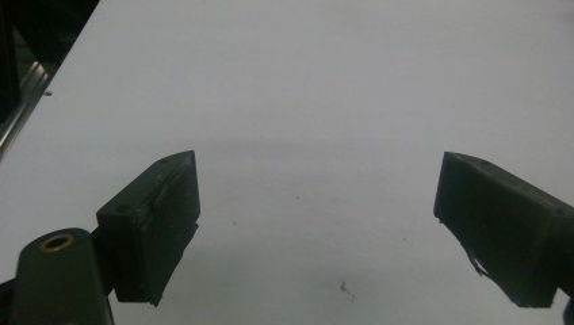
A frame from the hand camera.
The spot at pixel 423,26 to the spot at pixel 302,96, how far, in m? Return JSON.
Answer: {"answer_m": 0.155}
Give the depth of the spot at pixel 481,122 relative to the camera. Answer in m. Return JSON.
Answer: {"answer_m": 0.196}
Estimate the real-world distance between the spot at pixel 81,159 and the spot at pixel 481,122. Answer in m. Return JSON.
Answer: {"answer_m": 0.242}
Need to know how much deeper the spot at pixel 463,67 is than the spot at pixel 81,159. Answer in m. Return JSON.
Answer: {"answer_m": 0.081}
